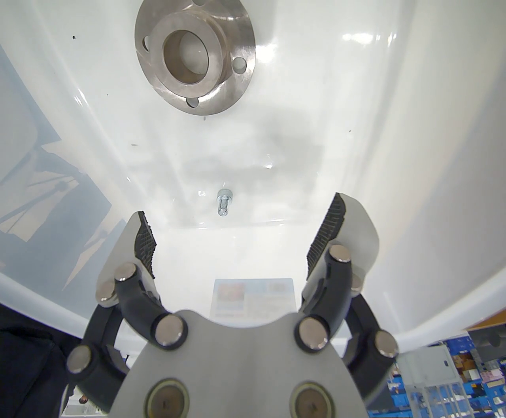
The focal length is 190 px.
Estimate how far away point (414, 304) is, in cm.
9.7
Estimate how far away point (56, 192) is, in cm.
12.0
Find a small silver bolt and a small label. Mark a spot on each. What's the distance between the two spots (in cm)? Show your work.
Small silver bolt: at (222, 206), depth ~ 15.5 cm
Small label: at (253, 296), depth ~ 13.9 cm
Gap in the image plane ~ 7.0 cm
Depth gap = 15.5 - 13.9 = 1.6 cm
Total distance = sqrt(gap in the image plane**2 + depth gap**2) = sqrt(7.0**2 + 1.6**2) = 7.2 cm
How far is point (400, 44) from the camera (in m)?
0.083
